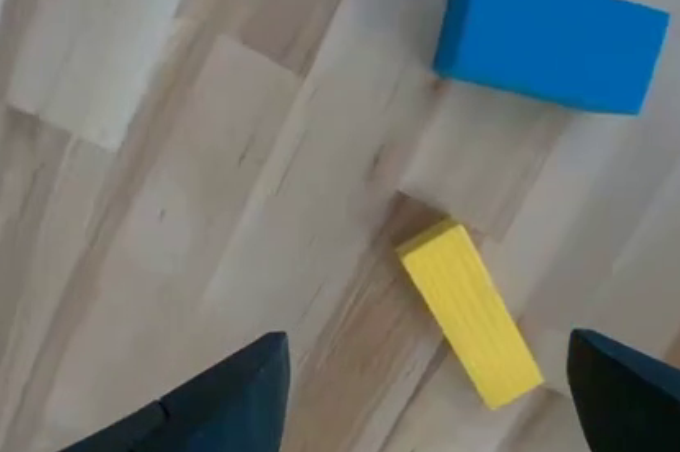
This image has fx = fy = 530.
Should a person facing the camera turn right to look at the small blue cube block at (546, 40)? No.
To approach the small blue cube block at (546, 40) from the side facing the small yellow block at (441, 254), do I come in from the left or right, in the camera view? Left.
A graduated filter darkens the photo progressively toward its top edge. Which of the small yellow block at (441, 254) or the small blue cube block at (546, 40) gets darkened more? The small blue cube block.
